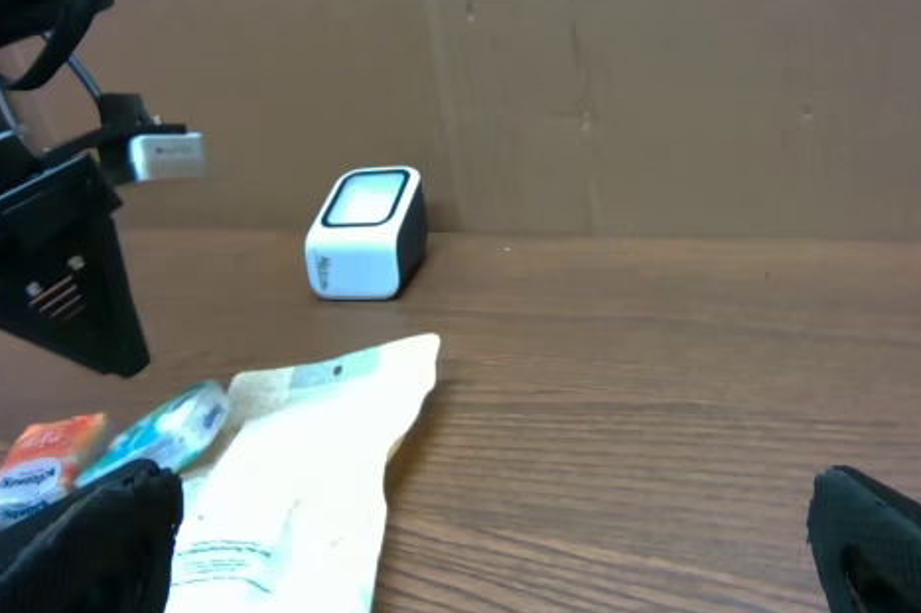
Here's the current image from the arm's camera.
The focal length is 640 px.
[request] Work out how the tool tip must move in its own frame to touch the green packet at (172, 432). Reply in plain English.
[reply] It's 199 mm left, 177 mm down and 227 mm forward in the gripper's frame.
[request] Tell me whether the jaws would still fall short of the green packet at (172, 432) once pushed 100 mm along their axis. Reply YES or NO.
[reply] YES
